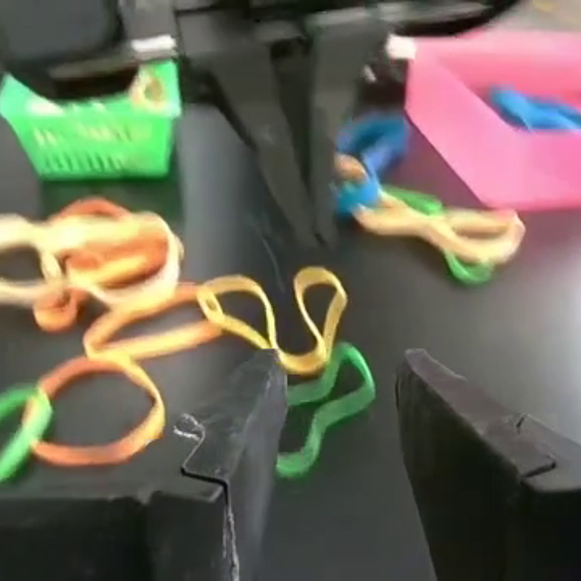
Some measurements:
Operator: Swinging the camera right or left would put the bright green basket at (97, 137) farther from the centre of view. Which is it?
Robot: right
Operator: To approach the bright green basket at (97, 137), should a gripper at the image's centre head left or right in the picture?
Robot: left
